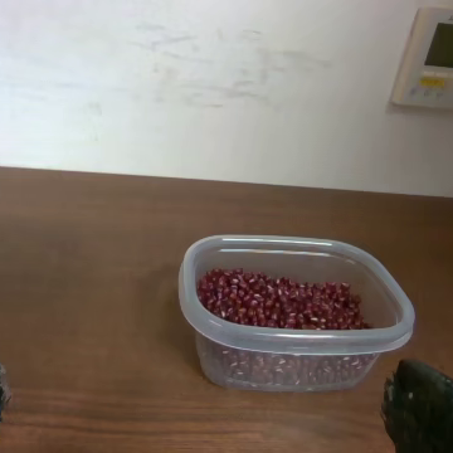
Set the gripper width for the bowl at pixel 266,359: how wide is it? 15.5 centimetres
